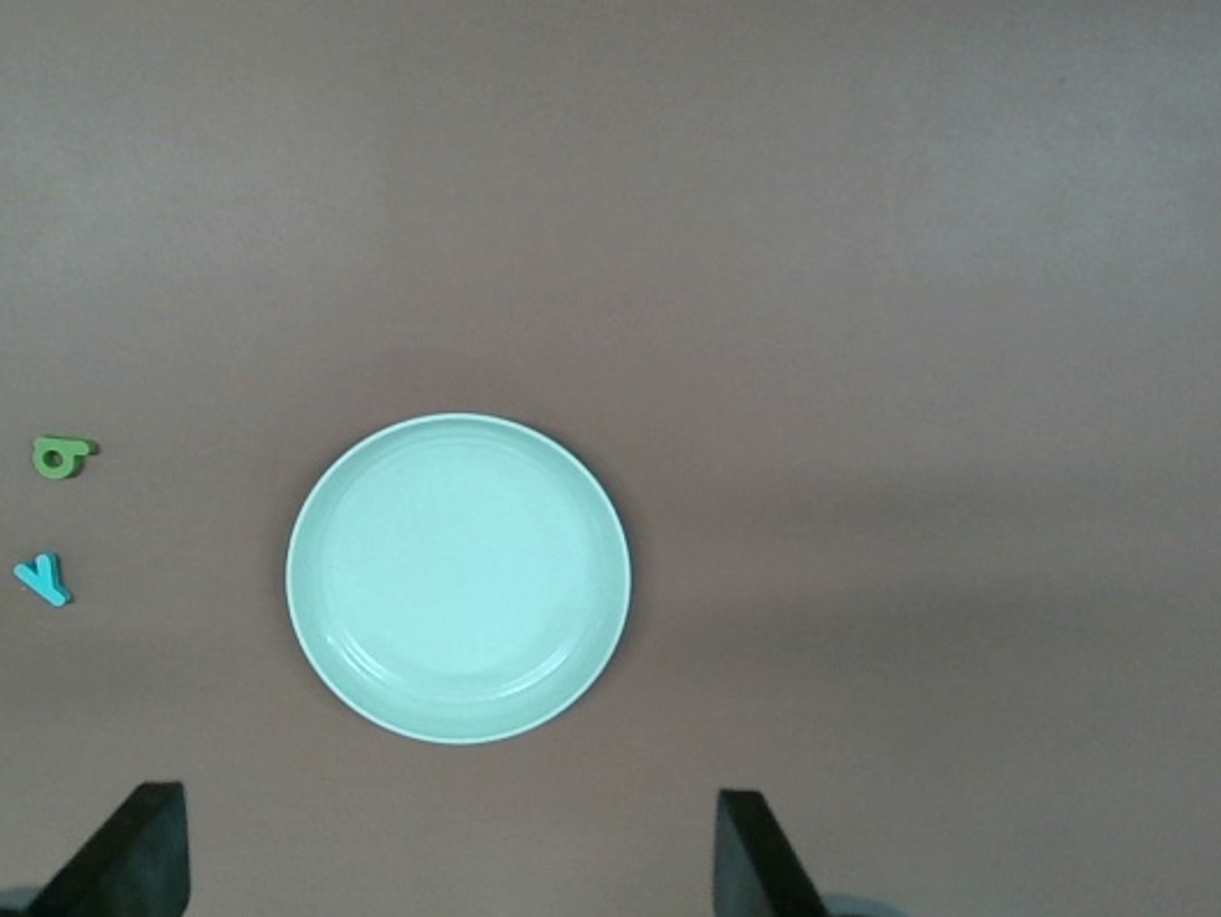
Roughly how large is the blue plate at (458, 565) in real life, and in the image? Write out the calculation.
Physical size ≈ 19.9 cm
Edges: (286, 578), (630, 578)
Size in pixels = 630 − 286 = 344 px
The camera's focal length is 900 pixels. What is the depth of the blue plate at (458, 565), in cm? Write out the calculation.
Distance = focal length × physical size ÷ size in pixels = 900 × 19.9 ÷ 344 = 52.1 cm
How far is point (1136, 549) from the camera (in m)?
0.542
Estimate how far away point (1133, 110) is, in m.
0.494
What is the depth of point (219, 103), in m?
0.492
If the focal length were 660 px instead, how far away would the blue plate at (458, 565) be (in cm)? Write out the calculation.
Distance = focal length × physical size ÷ size in pixels = 660 × 19.9 ÷ 344 = 38.2 cm
